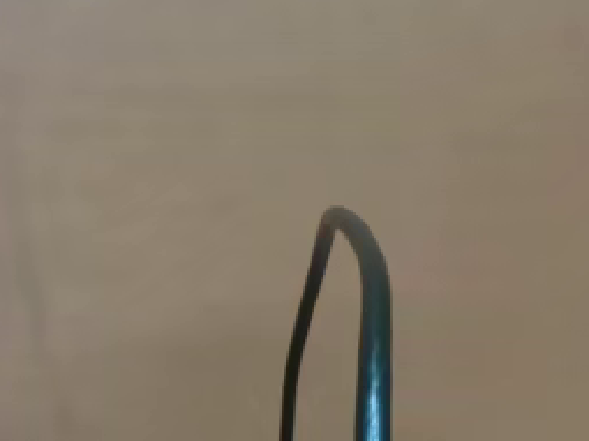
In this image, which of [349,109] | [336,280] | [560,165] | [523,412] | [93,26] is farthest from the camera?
[523,412]

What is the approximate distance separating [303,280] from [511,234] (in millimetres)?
123

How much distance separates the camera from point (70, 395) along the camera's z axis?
0.453m

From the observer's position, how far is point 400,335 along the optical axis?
0.456 meters

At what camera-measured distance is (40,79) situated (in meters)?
0.352

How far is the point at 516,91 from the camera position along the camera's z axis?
1.234 feet

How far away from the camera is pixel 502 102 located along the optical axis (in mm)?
378

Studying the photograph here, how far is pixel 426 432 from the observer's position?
50.6 cm

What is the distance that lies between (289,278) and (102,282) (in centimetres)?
9.9

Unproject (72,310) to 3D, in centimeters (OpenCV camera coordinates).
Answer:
(-11.8, 5.0, 42.1)

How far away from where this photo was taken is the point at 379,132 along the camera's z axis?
0.381m

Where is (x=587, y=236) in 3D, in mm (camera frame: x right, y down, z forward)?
(176, 9, 430)

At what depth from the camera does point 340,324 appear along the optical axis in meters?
0.447

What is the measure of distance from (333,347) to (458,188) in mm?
127

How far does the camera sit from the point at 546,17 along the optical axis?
0.357 metres

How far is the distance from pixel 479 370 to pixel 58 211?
0.274 metres

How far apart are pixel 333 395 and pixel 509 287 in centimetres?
13.2

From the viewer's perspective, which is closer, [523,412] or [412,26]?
[412,26]

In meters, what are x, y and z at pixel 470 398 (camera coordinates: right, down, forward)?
(0.120, 0.121, 0.492)

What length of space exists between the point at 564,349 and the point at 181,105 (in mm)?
294

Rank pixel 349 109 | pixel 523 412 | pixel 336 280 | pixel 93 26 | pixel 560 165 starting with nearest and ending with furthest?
pixel 93 26
pixel 349 109
pixel 560 165
pixel 336 280
pixel 523 412

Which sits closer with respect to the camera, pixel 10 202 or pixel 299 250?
pixel 10 202

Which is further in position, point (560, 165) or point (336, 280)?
point (336, 280)
